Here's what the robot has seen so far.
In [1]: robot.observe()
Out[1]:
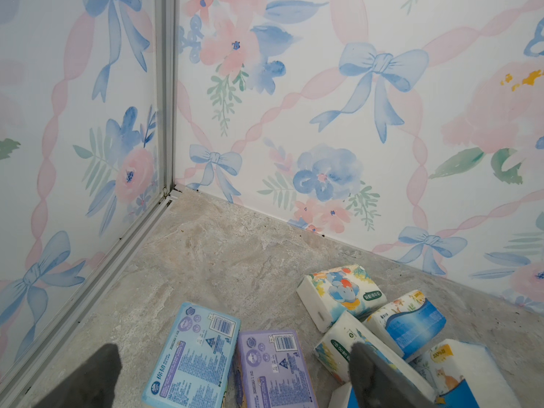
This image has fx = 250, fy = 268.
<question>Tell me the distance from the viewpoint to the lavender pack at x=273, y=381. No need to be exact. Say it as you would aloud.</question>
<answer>Thirty-three centimetres</answer>
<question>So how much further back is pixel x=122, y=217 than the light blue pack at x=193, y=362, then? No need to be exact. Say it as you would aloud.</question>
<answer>Twenty centimetres</answer>
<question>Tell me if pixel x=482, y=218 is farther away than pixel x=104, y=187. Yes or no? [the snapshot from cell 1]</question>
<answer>Yes</answer>
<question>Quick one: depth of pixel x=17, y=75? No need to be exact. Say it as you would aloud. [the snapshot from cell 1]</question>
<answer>Twenty-three centimetres</answer>
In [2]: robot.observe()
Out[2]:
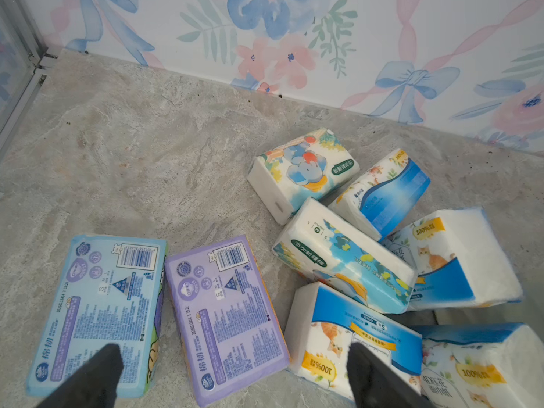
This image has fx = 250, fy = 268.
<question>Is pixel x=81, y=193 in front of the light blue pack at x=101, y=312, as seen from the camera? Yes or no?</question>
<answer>No</answer>
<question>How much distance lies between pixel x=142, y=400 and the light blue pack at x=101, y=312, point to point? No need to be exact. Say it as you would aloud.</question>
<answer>Ten centimetres</answer>
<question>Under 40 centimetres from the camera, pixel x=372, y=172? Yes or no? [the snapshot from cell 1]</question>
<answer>No</answer>
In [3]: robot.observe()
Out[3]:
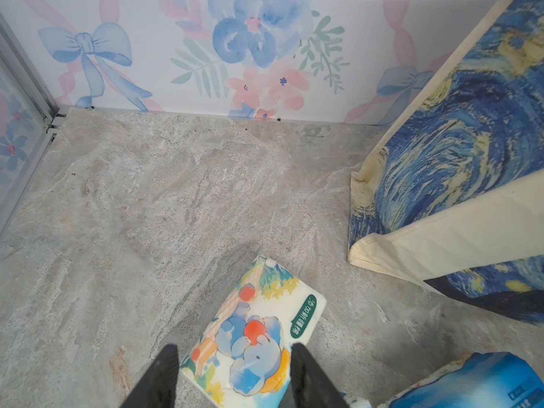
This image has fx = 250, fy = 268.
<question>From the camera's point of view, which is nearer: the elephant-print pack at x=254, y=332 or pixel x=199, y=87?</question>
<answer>The elephant-print pack at x=254, y=332</answer>
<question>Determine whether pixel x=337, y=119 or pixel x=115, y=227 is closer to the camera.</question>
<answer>Pixel x=115, y=227</answer>
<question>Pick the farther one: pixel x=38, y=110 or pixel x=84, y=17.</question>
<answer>Pixel x=38, y=110</answer>
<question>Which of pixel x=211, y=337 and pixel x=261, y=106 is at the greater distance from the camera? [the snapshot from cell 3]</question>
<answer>Pixel x=261, y=106</answer>
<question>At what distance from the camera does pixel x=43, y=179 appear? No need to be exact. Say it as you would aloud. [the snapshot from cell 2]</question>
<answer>Twenty-nine centimetres</answer>
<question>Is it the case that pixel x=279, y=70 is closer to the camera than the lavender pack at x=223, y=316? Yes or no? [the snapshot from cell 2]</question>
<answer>No</answer>
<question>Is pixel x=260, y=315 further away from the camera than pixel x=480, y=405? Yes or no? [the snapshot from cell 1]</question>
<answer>Yes</answer>
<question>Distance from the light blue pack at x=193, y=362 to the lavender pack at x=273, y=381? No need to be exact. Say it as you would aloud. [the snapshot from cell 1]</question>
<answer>Eleven centimetres</answer>
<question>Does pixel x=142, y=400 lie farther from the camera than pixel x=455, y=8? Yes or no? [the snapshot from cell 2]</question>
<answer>No</answer>
